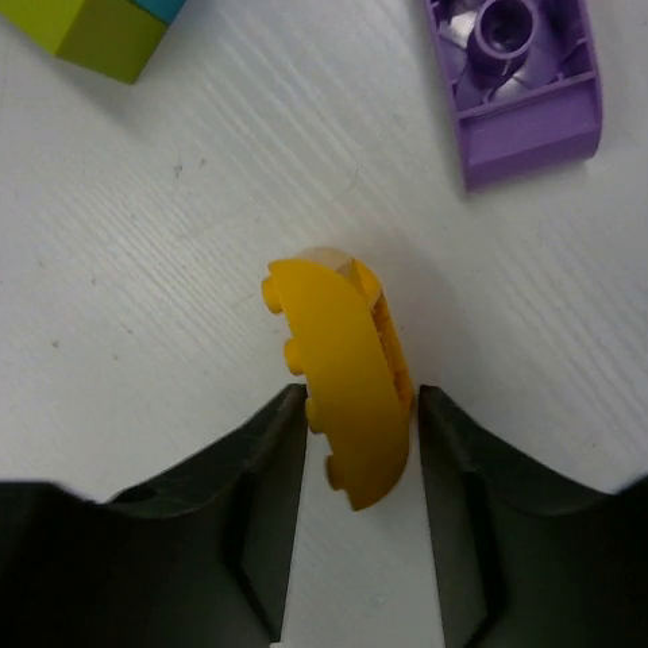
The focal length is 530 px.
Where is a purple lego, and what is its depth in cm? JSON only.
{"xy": [528, 95], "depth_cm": 11.0}
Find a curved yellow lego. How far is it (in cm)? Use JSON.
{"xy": [339, 385], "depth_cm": 12.1}
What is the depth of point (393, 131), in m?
0.137
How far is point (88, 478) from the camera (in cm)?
17.1
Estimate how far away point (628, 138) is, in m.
0.131
